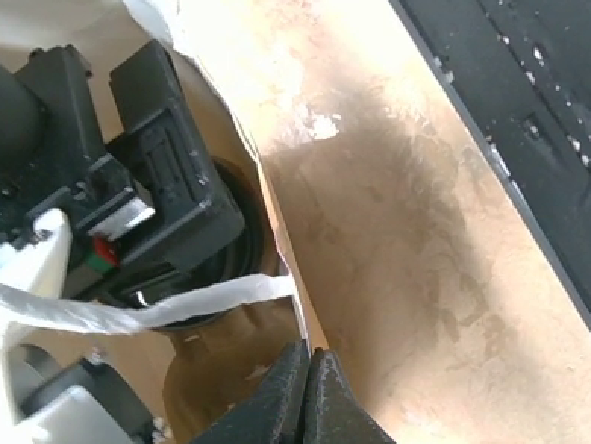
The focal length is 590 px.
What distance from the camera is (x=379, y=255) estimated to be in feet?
1.17

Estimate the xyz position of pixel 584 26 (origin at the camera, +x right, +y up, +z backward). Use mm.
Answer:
(136, 92, -272)

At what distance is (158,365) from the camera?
13.87 inches

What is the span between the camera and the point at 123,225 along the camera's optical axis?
16.1 cm

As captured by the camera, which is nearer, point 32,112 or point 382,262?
point 32,112

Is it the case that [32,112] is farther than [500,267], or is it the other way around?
[500,267]

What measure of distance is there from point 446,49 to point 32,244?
0.805 ft

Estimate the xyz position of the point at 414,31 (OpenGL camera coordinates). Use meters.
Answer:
(0.067, 0.107, -0.334)

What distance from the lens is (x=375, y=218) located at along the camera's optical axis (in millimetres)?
357

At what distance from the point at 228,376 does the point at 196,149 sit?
0.22 m

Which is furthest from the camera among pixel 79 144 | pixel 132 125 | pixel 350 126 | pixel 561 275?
pixel 350 126

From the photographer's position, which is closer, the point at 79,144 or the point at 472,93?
the point at 79,144

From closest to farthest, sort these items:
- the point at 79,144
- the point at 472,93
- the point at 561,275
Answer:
the point at 79,144
the point at 561,275
the point at 472,93

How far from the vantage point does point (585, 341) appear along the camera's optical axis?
0.28 m

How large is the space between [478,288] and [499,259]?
20 millimetres

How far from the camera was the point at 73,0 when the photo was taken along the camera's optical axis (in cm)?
22.1

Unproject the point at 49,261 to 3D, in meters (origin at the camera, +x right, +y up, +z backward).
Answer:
(-0.060, -0.010, -0.150)

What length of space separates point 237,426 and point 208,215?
0.263 feet

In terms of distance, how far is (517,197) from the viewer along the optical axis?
301 millimetres

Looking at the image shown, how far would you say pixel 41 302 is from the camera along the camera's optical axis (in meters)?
0.15

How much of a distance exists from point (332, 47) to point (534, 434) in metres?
0.25

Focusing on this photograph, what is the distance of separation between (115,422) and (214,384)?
0.777 ft

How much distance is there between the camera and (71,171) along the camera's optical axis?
160mm
